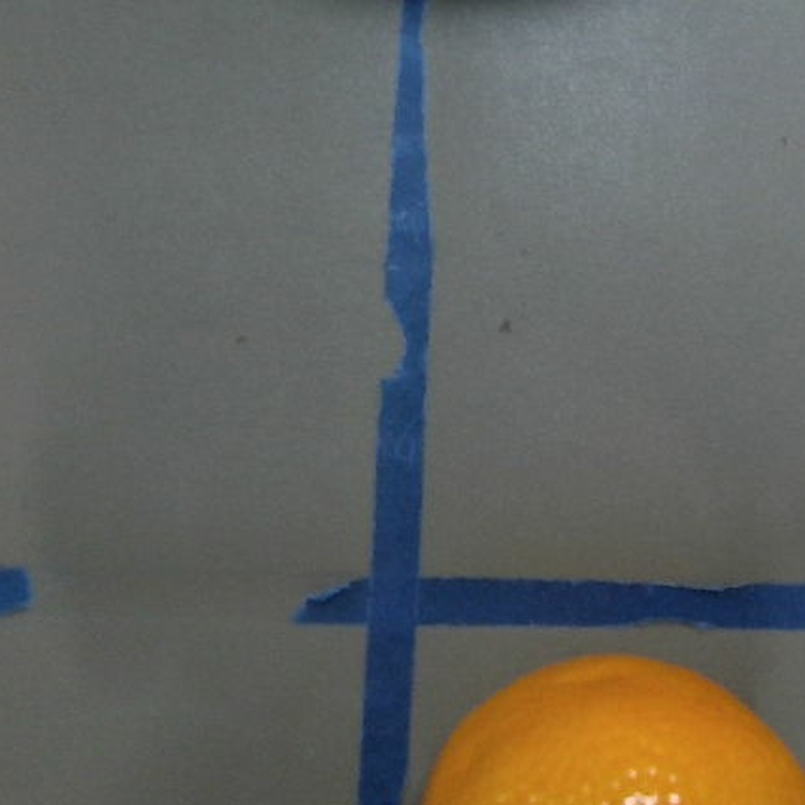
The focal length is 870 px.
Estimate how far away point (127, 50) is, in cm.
18.3
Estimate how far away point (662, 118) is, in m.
0.191
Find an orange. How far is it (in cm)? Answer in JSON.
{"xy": [596, 736], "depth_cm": 13.9}
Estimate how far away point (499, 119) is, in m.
0.188
